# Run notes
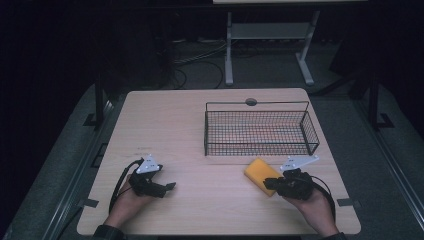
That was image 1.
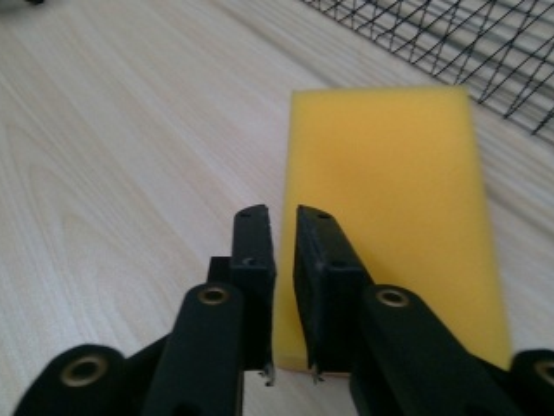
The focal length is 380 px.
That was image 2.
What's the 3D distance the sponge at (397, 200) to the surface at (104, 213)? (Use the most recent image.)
Straight line: 13.3 centimeters.
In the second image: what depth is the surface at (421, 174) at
Roughly 14.0 centimeters from the viewpoint.
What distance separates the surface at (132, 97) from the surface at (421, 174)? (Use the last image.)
They're about 16.1 centimeters apart.
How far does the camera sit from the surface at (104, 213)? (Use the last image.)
Around 17.7 centimeters.
